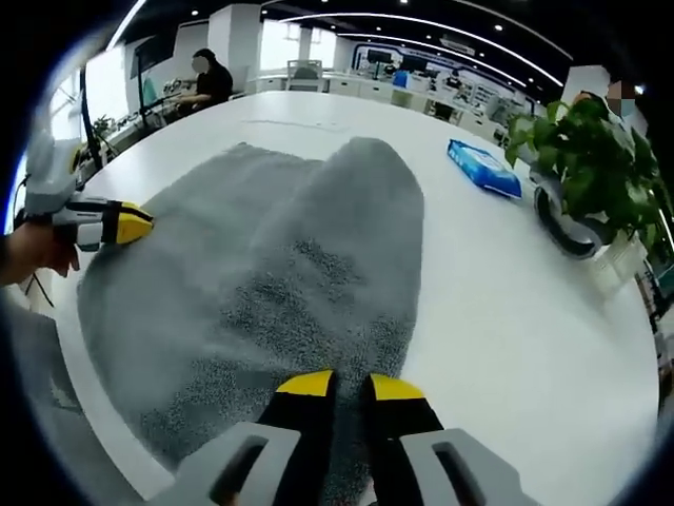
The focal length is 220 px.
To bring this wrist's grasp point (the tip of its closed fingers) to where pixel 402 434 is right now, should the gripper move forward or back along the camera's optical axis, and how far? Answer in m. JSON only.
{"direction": "back", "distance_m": 0.068}

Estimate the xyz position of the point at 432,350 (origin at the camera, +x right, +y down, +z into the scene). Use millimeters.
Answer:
(59, 55, 138)

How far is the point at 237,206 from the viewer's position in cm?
19.5

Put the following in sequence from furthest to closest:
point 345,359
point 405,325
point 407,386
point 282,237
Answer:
1. point 282,237
2. point 405,325
3. point 345,359
4. point 407,386

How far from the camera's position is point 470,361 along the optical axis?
0.440 ft

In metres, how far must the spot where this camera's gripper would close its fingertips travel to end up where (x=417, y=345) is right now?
0.039

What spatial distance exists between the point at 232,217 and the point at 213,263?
52mm

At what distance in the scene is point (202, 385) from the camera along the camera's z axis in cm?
9.6

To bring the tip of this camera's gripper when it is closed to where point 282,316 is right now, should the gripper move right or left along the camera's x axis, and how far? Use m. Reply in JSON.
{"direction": "left", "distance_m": 0.048}

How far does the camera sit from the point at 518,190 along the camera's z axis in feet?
0.993

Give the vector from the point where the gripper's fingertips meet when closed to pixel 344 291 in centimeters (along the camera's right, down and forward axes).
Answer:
(-1.2, -4.2, 1.1)

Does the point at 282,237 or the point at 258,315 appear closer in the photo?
the point at 258,315

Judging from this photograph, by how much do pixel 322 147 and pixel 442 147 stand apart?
0.967 feet

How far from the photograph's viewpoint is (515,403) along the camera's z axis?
0.111 metres

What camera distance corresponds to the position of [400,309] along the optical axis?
0.452 feet

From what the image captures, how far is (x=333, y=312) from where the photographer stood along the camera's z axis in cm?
12.8

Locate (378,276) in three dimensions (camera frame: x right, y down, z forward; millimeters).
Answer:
(21, 5, 150)

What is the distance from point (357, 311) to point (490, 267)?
0.520ft

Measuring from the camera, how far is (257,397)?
0.324 ft

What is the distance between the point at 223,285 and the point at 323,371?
90 mm

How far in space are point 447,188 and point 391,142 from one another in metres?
0.166

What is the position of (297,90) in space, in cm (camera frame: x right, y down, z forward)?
(-60.9, -221.9, 203.7)

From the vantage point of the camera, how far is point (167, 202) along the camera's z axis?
19.7 centimetres

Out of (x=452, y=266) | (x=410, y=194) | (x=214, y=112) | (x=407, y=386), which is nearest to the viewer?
(x=407, y=386)

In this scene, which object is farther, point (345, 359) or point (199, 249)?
point (199, 249)

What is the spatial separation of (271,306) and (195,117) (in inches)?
33.16

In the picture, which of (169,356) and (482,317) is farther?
(482,317)
